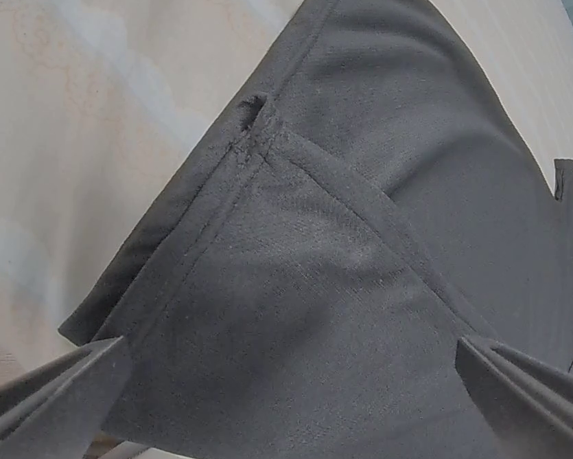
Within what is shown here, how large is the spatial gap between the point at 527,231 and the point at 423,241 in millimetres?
192

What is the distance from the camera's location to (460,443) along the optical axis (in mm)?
218

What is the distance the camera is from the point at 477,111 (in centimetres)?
26.4

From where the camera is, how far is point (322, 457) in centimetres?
15.6

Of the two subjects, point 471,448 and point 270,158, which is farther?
point 471,448

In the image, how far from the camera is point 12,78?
0.09 metres

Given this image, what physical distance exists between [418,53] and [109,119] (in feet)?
0.68

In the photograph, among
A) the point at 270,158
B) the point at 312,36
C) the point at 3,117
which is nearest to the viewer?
the point at 3,117

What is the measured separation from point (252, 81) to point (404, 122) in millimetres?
102

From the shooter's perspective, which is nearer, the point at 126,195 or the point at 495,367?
the point at 495,367

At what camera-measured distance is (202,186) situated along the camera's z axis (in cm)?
12.9

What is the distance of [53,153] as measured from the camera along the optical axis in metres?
0.10

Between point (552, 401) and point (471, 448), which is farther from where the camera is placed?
point (471, 448)

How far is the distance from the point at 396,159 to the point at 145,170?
13.5cm

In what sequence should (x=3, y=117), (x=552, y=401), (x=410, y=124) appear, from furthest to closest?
1. (x=410, y=124)
2. (x=3, y=117)
3. (x=552, y=401)

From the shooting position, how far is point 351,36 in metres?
0.18

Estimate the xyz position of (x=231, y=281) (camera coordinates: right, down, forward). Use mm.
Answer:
(-20, 19, 132)

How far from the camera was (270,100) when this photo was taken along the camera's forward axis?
148 millimetres

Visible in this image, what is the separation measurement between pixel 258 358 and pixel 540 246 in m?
0.35

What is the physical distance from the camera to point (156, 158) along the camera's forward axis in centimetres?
12.4

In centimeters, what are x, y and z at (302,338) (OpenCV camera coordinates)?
(0.6, 4.5, 14.8)

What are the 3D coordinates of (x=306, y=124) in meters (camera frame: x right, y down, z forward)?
(0.009, -0.048, 0.159)

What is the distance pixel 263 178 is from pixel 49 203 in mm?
80
